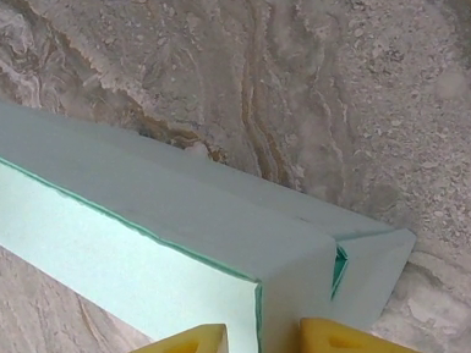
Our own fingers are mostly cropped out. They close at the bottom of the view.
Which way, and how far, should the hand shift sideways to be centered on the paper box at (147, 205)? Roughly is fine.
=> Left by 3 centimeters.
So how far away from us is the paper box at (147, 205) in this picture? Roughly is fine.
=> Roughly 12 centimeters.
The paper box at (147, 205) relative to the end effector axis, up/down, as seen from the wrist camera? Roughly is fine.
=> Up by 1 centimeter.
